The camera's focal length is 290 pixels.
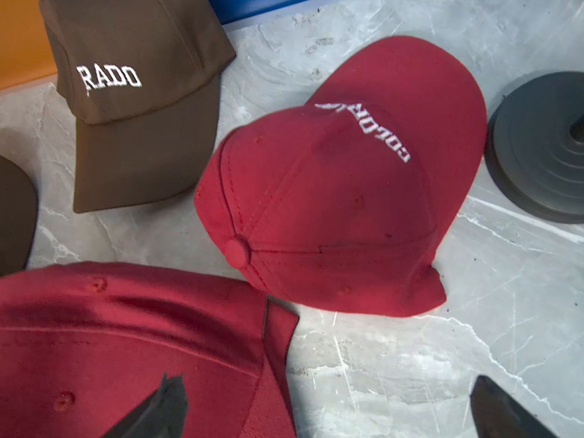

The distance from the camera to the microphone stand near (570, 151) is nineteen centimetres.
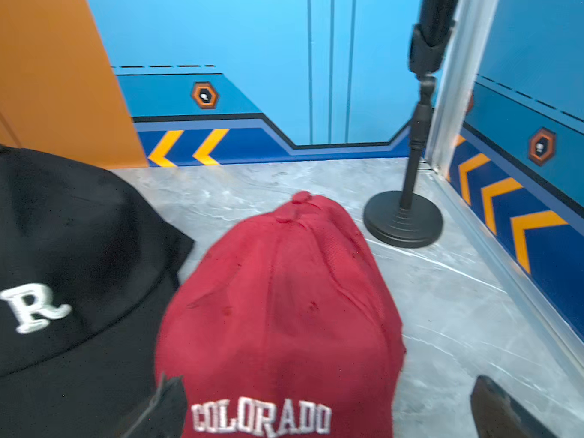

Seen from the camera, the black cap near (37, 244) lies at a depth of twenty-three centimetres.
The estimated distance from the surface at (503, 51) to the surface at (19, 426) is sixty-five centimetres.
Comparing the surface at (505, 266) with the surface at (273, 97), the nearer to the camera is the surface at (505, 266).
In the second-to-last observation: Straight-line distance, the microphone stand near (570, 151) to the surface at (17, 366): thirty-four centimetres.
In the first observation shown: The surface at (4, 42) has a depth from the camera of thirty-eight centimetres.
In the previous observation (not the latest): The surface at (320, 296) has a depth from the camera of sixteen centimetres.
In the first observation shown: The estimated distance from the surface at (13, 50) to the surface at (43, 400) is forty-two centimetres.
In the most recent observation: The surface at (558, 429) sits twenty centimetres from the camera.
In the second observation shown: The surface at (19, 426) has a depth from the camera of twenty-one centimetres.
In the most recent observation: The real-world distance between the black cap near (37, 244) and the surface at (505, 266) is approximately fifty centimetres.
